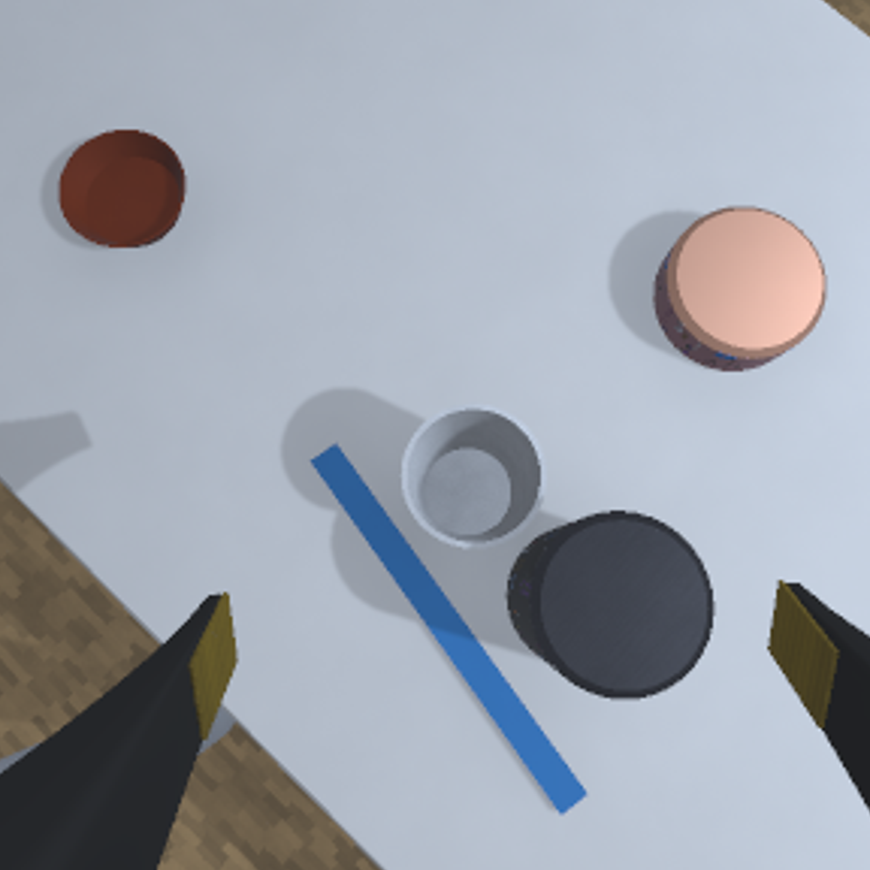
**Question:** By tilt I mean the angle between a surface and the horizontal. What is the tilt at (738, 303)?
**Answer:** around 0°

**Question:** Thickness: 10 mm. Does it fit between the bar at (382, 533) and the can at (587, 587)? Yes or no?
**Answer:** yes

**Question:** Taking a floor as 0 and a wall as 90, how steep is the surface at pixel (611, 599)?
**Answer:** around 0°

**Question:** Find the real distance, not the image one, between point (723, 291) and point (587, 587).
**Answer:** around 192 mm

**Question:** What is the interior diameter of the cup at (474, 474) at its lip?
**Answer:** around 60 mm

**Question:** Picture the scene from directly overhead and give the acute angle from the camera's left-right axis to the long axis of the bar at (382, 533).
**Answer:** around 54°

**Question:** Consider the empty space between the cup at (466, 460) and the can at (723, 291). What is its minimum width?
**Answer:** around 113 mm

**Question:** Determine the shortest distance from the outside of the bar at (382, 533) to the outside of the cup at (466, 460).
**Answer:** around 16 mm

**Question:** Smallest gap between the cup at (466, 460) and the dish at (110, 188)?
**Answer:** around 190 mm

